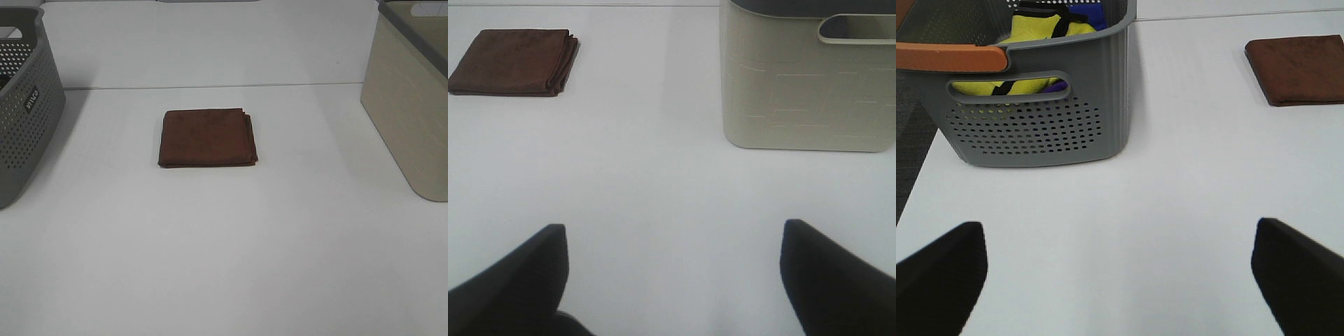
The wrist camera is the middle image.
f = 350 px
1. what's the in-plane offset to the beige basket seen at (805, 91) from the tool tip's line
right 14.5 centimetres, then up 0.3 centimetres
2. From the tips of the fingers, how far forward along the approach axis is the beige basket seen at (805, 91)?
26.5 centimetres
